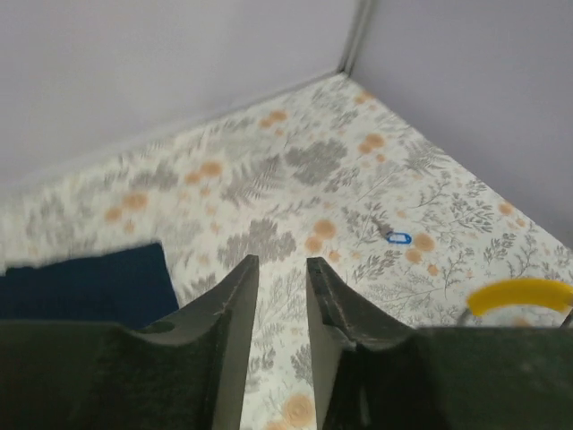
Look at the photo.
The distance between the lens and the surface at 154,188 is 608 mm.
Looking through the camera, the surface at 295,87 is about 847 mm away.
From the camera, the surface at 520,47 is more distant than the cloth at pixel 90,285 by 172 mm.
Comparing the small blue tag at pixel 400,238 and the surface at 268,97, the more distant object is the surface at 268,97.
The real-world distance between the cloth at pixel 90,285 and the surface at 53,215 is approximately 170 mm.
